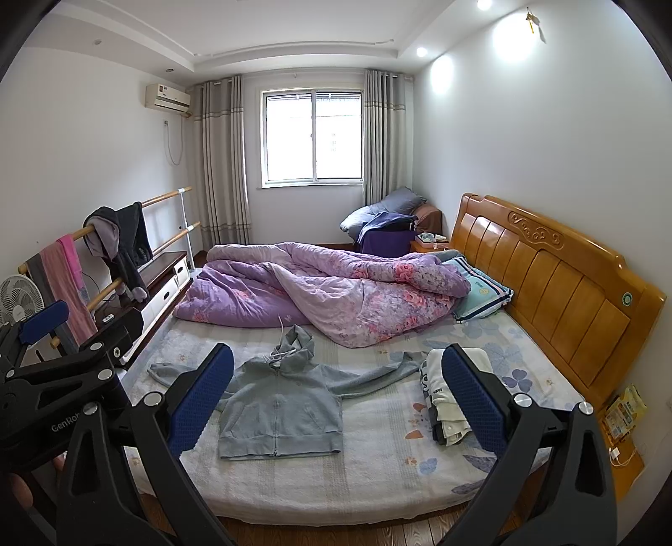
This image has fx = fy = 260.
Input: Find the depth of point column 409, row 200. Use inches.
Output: About 109.4 inches.
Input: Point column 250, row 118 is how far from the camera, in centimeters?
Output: About 286.0 centimeters.
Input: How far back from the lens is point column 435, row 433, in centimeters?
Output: Maybe 69.2 centimeters.
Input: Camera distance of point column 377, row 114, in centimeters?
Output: Somewhere near 284.1 centimeters.
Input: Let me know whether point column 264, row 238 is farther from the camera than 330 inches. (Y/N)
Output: N
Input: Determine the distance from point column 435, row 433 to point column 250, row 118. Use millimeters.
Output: Roughly 3683 millimeters in a straight line.
